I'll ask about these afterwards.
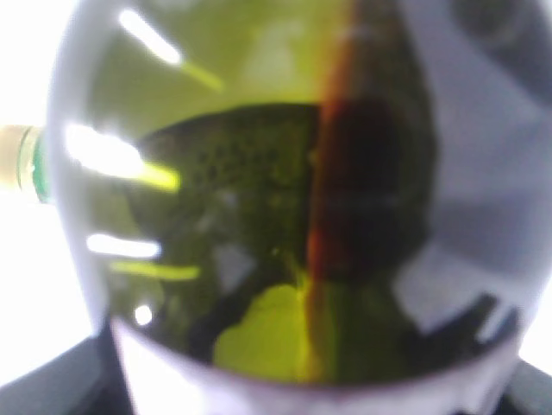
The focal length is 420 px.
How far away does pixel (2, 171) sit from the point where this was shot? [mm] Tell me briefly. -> 333 millimeters, roughly.
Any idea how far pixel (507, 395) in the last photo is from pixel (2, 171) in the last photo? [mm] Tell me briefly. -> roughly 369 millimeters
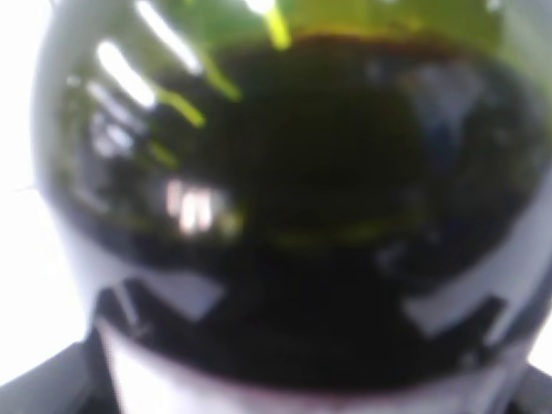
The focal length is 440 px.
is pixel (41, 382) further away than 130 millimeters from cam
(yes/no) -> no
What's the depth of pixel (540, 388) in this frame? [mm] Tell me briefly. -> Roughly 72 millimeters.
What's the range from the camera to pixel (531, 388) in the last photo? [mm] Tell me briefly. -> 71 millimeters from the camera.
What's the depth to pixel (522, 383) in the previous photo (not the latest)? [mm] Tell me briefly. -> Maybe 71 millimeters.
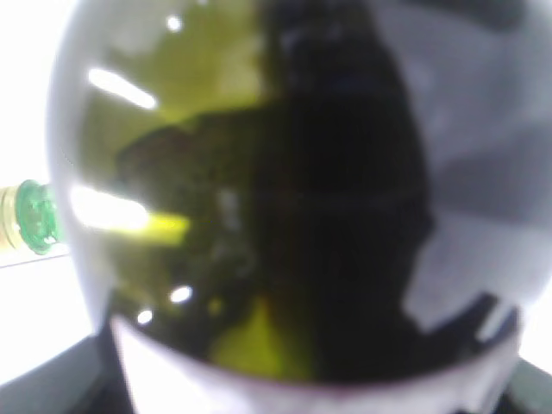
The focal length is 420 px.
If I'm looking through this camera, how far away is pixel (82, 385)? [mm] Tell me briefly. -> Close to 68 millimeters.
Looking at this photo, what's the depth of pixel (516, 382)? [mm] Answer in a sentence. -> Pixel (516, 382) sits about 71 millimeters away.
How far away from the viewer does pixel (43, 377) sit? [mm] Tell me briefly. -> Approximately 72 millimeters.
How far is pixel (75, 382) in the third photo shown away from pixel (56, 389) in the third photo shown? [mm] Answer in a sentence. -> That's roughly 3 millimeters.
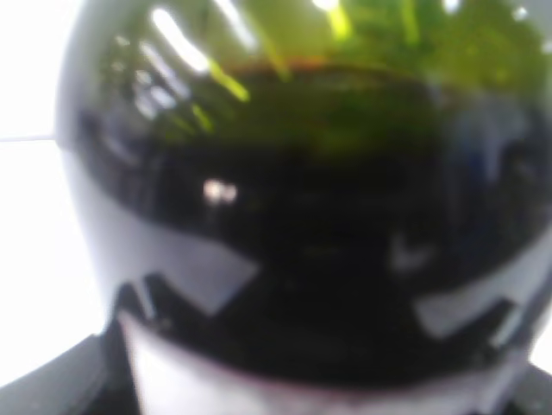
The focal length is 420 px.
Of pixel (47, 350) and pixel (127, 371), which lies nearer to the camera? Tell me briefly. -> Closer: pixel (127, 371)
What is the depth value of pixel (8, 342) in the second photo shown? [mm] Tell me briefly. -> About 234 millimeters.
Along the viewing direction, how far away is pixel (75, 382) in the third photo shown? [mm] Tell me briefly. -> Approximately 70 millimeters.
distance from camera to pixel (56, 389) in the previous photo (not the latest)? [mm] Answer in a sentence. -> It's about 67 millimeters away.
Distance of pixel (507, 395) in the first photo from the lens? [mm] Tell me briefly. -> Around 66 millimeters.
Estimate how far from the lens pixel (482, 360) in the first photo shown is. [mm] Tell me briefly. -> 79 millimeters or so.
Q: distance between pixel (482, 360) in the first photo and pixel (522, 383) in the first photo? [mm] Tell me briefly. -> Somewhere around 8 millimeters.
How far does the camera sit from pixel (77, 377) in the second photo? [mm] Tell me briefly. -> Estimated at 74 millimeters.
